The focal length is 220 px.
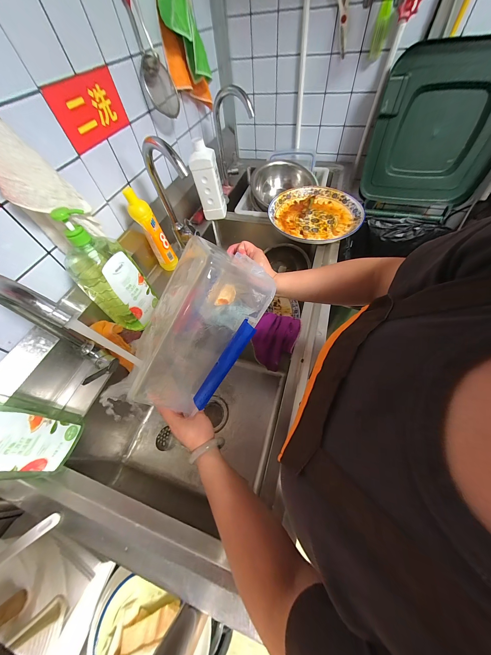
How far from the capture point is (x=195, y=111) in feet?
2.708

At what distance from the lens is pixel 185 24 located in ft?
2.015

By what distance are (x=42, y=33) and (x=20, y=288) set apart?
0.516 metres

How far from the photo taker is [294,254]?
2.831ft

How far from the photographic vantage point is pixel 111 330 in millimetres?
537

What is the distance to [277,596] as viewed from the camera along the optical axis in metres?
0.223

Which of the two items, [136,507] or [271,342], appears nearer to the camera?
[136,507]

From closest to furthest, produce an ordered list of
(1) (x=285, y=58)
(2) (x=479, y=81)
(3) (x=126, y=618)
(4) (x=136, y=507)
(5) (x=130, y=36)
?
(4) (x=136, y=507)
(3) (x=126, y=618)
(5) (x=130, y=36)
(2) (x=479, y=81)
(1) (x=285, y=58)

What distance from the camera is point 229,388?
0.721 meters

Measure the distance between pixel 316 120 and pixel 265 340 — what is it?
1.041 meters

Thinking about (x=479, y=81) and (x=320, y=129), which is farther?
(x=320, y=129)

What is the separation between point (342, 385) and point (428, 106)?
3.557 ft

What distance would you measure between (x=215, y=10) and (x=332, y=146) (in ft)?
2.146

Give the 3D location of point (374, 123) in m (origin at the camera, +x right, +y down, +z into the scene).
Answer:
(0.484, -0.762, 0.820)

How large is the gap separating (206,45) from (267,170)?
62.1cm

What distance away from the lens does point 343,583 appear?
15.4 cm

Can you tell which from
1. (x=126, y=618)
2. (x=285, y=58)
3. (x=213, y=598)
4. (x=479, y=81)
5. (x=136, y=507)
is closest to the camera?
(x=213, y=598)

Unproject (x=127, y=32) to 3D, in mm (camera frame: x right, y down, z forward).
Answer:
(-288, -721, 535)

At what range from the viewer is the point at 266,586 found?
0.756 ft

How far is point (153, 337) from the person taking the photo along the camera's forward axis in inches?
14.91

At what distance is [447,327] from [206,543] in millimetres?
455

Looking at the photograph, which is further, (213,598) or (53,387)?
(53,387)

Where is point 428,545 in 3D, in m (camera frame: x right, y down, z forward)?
(0.105, 0.125, 0.126)
